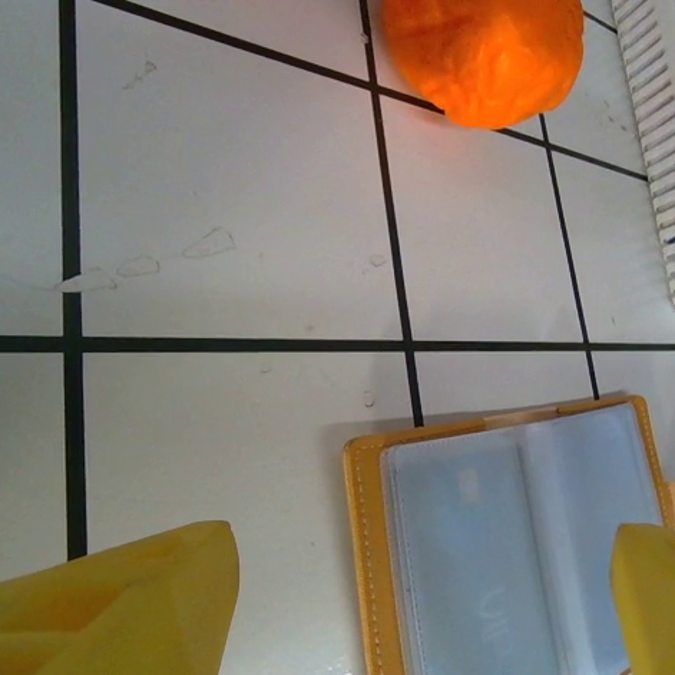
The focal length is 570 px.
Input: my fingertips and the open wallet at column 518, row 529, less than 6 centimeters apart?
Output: nope
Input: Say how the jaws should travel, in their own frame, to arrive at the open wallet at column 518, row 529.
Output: right by 3.3 centimeters, then down by 6.9 centimeters, then forward by 7.5 centimeters
